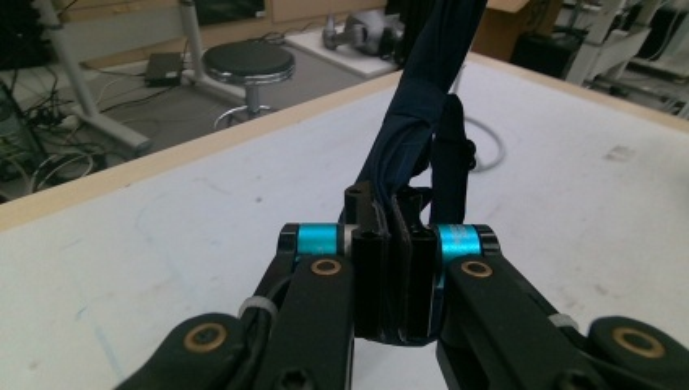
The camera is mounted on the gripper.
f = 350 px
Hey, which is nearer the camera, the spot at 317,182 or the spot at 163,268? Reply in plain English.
Closer: the spot at 163,268
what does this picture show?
a robot gripper pinching some dark cloth above a white table in a cluttered workspace.
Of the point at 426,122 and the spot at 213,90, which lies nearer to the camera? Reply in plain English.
The point at 426,122 is closest.
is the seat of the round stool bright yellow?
no, it's dark, close to black
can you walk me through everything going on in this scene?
a black gripper with shiny blue parts is holding a piece of dark navy fabric over a white tabletop with a pale wooden edge. behind the table there's a round stool, some table legs and a tangle of cables on the floor. the table surface has a few faint marks and smudges on it.
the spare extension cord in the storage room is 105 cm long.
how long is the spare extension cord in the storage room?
105 cm
